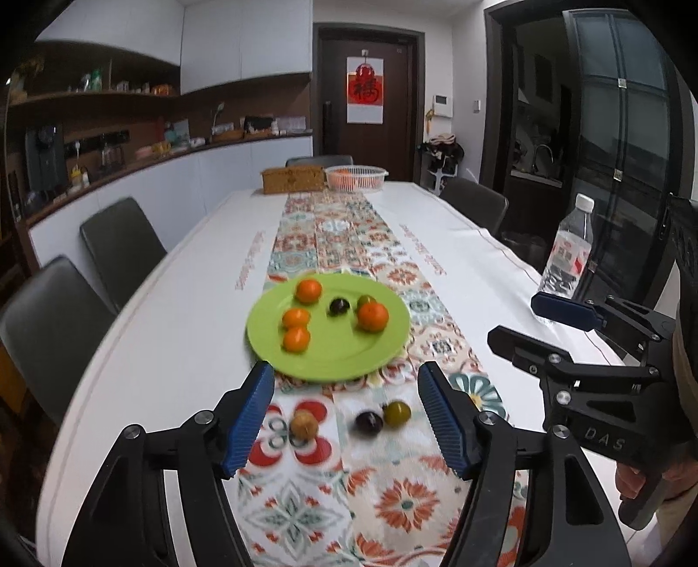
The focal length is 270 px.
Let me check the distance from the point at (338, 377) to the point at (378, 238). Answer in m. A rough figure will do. About 0.42 meters.
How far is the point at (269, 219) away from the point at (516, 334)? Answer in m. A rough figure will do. About 0.76 meters.
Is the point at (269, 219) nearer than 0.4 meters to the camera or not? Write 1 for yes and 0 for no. 0
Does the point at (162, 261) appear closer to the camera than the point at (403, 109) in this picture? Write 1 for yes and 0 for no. 1
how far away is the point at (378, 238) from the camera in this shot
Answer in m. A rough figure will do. About 0.63 meters.
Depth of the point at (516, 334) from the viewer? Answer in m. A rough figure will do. About 0.12 meters.
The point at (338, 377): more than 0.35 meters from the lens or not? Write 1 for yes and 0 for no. 0
